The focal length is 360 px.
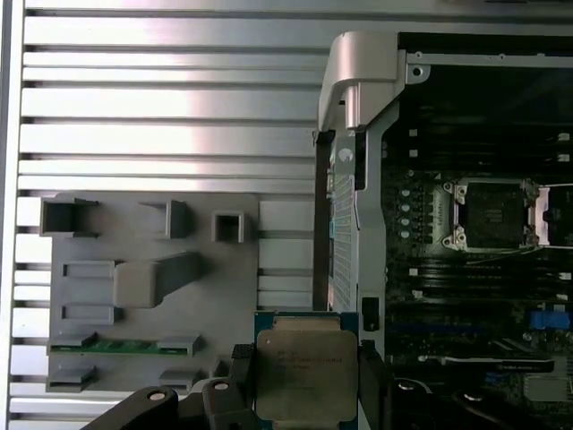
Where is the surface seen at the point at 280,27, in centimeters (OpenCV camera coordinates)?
(-0.5, -20.9, 38.6)

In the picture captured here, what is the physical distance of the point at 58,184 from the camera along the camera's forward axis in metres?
0.383

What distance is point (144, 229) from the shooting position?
1.226ft

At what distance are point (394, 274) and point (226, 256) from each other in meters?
0.172

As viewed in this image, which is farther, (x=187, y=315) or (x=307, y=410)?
(x=187, y=315)

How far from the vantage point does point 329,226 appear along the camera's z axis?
36.0cm

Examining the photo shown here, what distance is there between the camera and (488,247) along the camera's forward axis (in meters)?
0.354

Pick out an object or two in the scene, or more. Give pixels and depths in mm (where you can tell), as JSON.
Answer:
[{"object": "case wall", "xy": [345, 135]}, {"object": "green memory stick", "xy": [116, 345], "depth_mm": 355}, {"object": "grey fixture plate", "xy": [152, 287], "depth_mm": 233}, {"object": "cpu", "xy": [303, 362], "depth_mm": 149}]

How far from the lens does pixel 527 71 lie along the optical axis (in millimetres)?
217

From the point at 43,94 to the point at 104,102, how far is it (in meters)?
0.069

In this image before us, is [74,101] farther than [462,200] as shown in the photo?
Yes

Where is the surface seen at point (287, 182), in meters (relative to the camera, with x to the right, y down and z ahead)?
(0.003, -0.039, 0.381)

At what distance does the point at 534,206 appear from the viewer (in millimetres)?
349

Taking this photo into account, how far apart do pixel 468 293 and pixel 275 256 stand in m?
0.199

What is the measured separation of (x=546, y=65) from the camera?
0.210 meters

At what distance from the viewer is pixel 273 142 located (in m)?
0.382

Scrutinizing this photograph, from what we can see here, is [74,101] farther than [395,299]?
Yes

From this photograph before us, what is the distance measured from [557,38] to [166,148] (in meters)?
0.339
